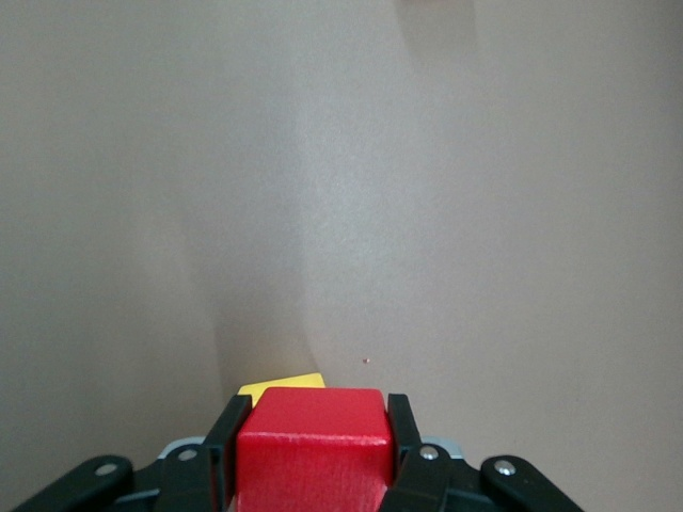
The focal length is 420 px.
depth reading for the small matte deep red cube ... 12.8 centimetres
